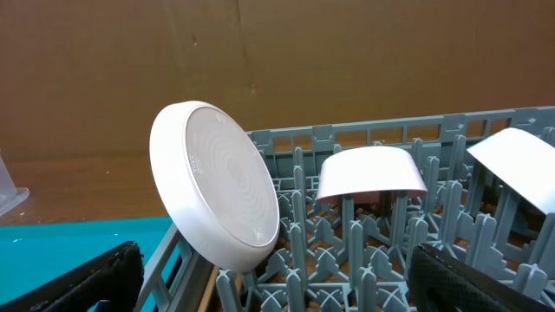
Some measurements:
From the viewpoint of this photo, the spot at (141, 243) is 39.2 cm away.
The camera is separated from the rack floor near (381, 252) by 28.4 cm.
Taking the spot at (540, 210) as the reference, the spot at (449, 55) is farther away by 27.7 cm.
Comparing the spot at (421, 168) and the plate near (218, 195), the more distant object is the spot at (421, 168).
